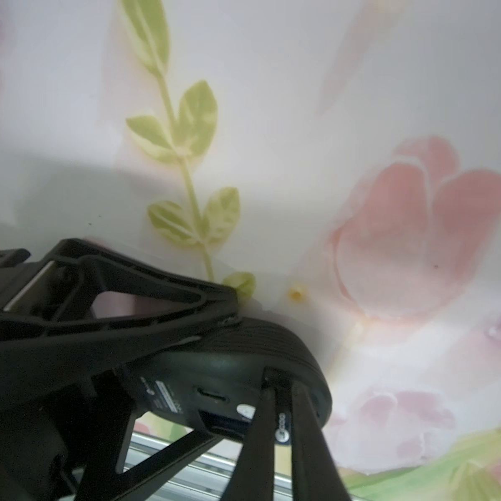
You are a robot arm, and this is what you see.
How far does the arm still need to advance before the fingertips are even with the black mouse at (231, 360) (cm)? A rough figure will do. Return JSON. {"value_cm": 1}
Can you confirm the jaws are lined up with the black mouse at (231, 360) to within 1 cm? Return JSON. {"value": false}
